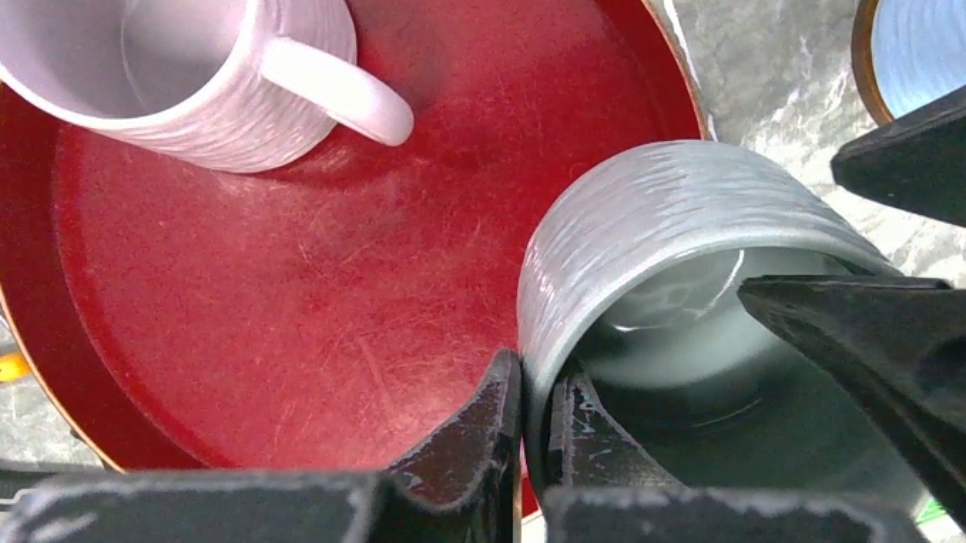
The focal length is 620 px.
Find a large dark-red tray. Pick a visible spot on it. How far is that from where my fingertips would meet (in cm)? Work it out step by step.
Where the fingertips would meet: at (547, 364), depth: about 14.9 cm
Large dark-red tray: at (326, 301), depth: about 28.2 cm
Ahead = object depth - fingertip depth = 28.2 - 14.9 = 13.3 cm
Right of the fingertips: about -10.7 cm
Down from the fingertips: about -1.3 cm
Total distance = sqrt(ahead^2 + right^2 + down^2) = sqrt(13.3^2 + (-10.7)^2 + (-1.3)^2) = 17.1 cm
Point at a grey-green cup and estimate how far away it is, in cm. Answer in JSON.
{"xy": [653, 218], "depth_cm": 12.3}
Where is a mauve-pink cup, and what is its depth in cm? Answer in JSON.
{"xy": [185, 46], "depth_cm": 26.6}
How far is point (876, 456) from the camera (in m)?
0.148
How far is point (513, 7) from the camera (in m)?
0.272
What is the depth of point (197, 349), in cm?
28.2
